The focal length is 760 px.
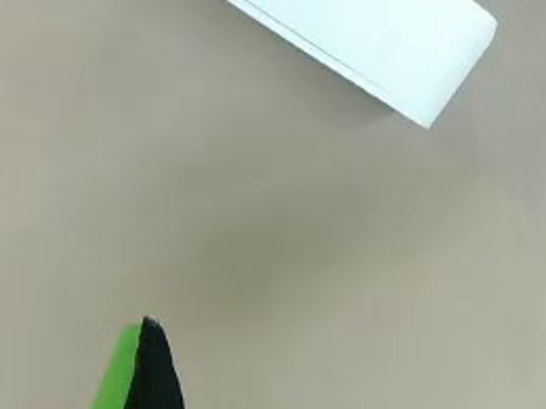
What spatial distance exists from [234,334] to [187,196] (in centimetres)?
6.9

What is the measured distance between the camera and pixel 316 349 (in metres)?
0.35

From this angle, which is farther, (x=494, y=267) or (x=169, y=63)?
(x=494, y=267)

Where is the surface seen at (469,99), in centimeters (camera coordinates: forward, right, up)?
(32.5, 8.6, 4.5)

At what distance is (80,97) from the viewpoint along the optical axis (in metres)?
0.32

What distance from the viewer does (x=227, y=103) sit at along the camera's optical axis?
322 millimetres

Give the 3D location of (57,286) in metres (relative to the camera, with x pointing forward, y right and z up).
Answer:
(0.341, -0.099, -0.039)

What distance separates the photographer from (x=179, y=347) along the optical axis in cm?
34.9

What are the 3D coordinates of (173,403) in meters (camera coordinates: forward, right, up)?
(0.146, -0.020, -0.040)

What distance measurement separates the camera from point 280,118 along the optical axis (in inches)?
12.77

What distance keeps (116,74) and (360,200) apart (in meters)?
0.12

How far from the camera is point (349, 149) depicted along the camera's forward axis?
0.33 metres

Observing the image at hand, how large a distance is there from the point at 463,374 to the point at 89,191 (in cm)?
19.6

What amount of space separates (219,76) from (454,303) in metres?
0.15

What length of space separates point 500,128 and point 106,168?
0.18 m

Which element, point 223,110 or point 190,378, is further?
point 190,378

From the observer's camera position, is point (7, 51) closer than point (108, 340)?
Yes

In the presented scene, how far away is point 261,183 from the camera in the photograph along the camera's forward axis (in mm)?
331

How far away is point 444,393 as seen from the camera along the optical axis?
360 mm

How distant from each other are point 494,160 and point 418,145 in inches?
1.42

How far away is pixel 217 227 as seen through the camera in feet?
1.10
